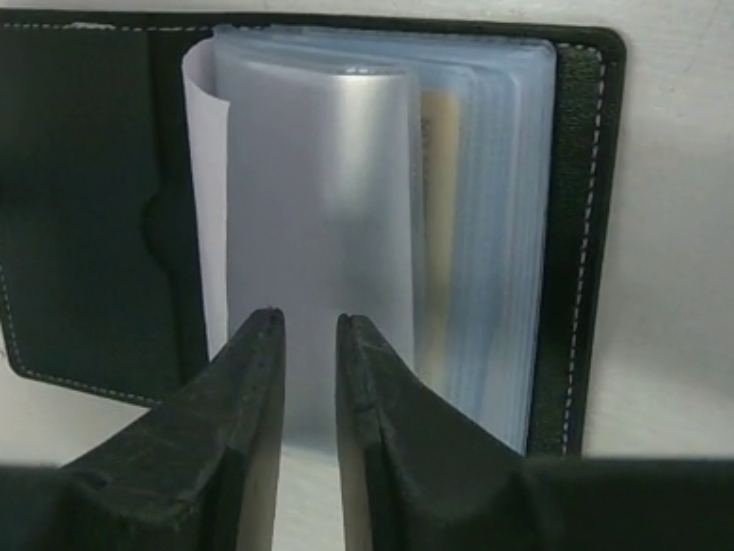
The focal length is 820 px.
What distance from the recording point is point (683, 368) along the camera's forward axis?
0.166 metres

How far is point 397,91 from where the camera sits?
0.145m

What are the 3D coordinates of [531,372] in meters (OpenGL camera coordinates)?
(0.034, -0.020, -0.172)

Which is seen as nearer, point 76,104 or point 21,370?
point 76,104

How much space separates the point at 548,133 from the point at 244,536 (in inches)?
3.84

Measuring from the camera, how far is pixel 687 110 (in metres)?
0.147

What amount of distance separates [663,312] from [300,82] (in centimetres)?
8.3

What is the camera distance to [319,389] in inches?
6.90

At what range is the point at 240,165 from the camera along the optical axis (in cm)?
15.6

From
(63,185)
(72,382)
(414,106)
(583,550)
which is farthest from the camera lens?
(72,382)

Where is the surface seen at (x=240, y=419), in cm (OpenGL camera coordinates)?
(-1.4, -1.6, -9.3)

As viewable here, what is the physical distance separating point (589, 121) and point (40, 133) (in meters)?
0.130

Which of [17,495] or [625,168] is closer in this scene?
[17,495]

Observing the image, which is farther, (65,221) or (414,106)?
(65,221)

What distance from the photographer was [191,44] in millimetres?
173

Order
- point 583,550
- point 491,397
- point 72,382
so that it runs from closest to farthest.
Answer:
1. point 583,550
2. point 491,397
3. point 72,382

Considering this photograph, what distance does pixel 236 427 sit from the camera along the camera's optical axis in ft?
0.298

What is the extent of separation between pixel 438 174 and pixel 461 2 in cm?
3.3

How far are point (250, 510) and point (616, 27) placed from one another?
0.349ft

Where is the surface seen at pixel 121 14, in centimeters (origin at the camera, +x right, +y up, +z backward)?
(-5.5, 5.9, -17.8)

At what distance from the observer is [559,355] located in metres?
0.170

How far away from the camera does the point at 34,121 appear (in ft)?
0.642

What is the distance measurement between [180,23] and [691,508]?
165mm
